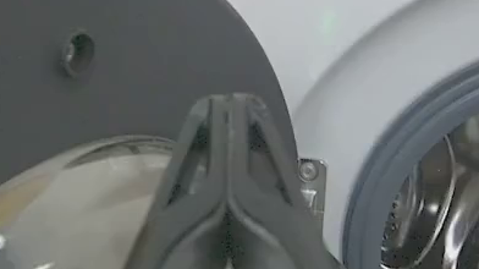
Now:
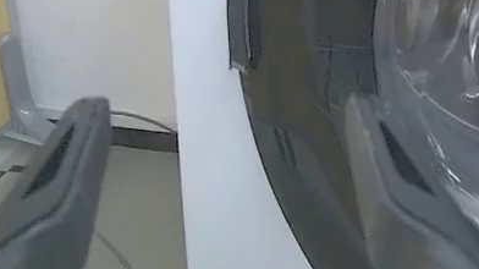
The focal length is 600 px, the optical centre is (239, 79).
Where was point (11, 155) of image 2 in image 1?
out of view
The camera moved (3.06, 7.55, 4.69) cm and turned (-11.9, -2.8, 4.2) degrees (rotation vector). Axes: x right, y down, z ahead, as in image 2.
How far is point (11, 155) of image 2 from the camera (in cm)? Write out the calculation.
Same point in image 1: out of view, so can't triangulate
Depth by eye ≈ 117.9 cm
